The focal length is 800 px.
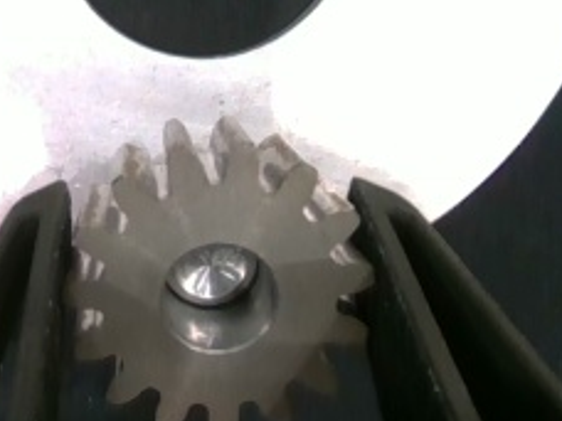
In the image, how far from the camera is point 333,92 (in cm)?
14.2

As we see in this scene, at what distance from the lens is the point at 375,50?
0.142 metres

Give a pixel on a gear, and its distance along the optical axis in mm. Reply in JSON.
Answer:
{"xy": [213, 304], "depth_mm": 116}

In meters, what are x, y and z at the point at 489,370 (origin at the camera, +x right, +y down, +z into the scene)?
(0.023, 0.018, 0.094)

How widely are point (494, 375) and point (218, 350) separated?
0.113ft

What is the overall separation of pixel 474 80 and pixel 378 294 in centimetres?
5.6

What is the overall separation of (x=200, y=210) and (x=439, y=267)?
0.030 m

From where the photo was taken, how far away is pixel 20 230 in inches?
3.99

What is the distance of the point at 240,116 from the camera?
140 mm

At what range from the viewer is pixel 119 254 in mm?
102

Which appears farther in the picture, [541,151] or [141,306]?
[541,151]

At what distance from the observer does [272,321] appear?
10.8 cm

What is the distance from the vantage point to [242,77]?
13.9 centimetres

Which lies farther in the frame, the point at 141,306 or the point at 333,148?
the point at 333,148

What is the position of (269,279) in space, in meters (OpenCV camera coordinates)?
(-0.002, 0.009, 0.108)

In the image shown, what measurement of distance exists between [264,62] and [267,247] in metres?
0.046

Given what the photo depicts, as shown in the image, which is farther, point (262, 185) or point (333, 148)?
point (333, 148)

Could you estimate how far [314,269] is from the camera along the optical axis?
107 mm
